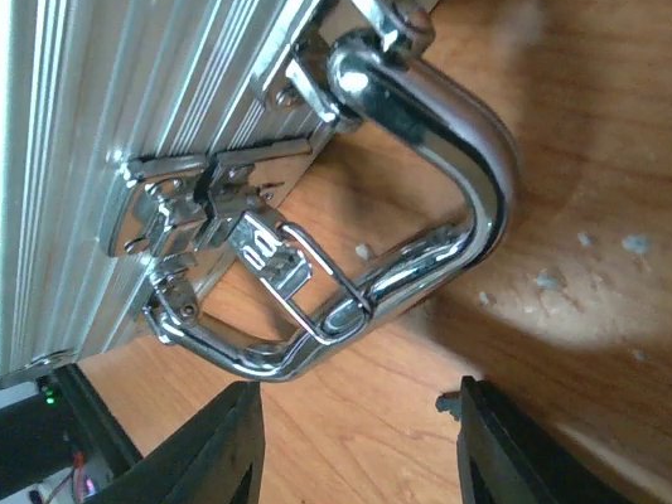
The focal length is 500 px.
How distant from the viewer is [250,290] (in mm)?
155

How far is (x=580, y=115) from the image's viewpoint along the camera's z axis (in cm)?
7.0

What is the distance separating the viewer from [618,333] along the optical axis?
0.07 metres

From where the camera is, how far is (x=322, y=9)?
0.06 metres

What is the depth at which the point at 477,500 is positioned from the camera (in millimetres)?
83

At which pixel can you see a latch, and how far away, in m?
(267, 262), 0.097 m

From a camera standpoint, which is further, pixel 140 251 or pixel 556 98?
pixel 140 251

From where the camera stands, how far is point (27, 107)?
0.06m

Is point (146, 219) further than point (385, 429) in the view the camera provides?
No

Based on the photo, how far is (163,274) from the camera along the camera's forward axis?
12.1cm

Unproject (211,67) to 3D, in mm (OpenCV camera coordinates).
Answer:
(-18, -26, 69)

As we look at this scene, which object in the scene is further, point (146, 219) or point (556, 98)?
point (146, 219)

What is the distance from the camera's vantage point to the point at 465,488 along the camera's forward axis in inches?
3.56

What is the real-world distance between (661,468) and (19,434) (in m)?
0.42

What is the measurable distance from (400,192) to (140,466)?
0.07m

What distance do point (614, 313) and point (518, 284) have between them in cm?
1.6

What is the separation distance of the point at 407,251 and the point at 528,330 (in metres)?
0.03

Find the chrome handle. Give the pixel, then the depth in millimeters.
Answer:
(445,252), 82 millimeters

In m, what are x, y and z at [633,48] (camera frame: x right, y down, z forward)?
(0.040, -0.027, 0.063)
